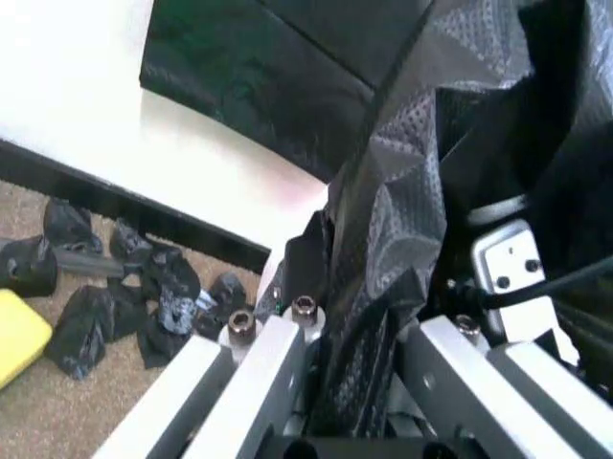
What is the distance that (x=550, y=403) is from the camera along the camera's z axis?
66mm

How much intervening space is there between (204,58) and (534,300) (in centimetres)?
33.9

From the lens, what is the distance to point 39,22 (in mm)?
329

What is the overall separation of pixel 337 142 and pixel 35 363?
1.340 feet

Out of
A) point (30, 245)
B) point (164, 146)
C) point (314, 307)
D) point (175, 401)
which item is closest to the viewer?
point (175, 401)

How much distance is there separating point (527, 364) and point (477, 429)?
2.0 cm

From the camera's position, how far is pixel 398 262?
3.19 inches

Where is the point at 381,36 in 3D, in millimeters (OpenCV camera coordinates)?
(91, -172, 364)

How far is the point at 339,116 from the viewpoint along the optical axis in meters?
0.404

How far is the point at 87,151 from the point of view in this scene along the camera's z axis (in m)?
0.424

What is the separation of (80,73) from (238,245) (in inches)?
11.38

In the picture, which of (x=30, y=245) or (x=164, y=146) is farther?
(x=164, y=146)

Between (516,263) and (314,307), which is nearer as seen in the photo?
(314,307)

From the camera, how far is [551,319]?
0.161 meters

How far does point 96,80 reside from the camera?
1.223 ft

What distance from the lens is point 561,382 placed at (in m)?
0.069

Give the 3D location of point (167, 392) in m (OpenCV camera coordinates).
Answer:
(-0.030, 0.027, 0.068)

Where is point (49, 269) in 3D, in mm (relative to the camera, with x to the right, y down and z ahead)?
(-311, 34, 377)

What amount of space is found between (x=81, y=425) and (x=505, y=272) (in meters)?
0.423

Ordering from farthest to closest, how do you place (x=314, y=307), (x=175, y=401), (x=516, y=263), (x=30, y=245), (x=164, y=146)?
1. (x=164, y=146)
2. (x=30, y=245)
3. (x=516, y=263)
4. (x=314, y=307)
5. (x=175, y=401)

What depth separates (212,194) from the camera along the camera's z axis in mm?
490

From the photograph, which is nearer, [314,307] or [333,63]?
[314,307]

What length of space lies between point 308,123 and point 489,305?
29.1 cm
